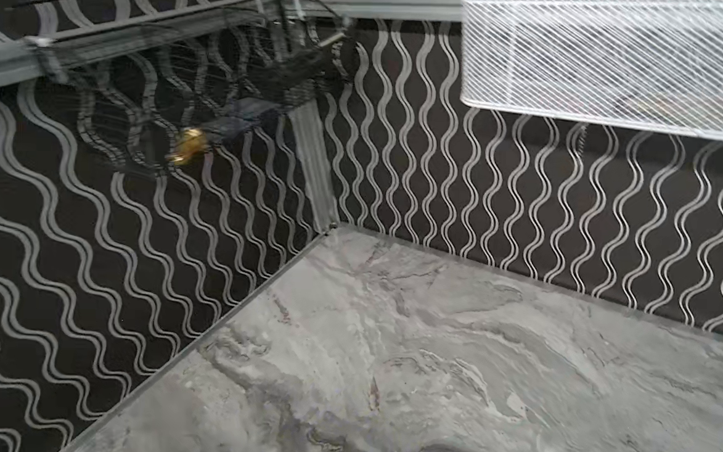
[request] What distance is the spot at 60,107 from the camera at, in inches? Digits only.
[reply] 21.5
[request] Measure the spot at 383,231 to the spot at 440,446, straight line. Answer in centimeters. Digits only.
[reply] 48.1
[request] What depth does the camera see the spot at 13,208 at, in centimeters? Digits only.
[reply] 53.0
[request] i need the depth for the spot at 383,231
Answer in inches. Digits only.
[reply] 34.9
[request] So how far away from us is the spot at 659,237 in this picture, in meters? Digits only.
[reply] 0.541
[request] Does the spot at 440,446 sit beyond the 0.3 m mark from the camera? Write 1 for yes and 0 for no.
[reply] 1
